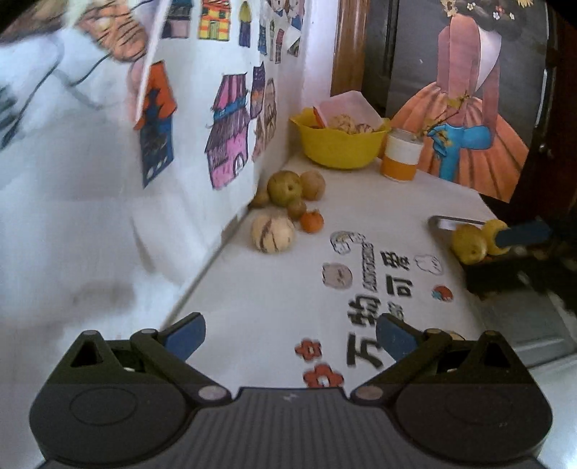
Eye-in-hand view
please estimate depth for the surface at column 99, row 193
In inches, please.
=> About 4.6 in from the camera.
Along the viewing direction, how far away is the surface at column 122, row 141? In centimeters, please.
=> Depth: 12.3 cm.
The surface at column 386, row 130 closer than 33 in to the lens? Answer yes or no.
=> Yes
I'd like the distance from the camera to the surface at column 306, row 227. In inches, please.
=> Roughly 13.4 in from the viewpoint.
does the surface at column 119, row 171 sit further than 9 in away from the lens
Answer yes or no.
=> No
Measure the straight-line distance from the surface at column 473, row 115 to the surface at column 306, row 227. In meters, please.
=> roughly 0.812 m
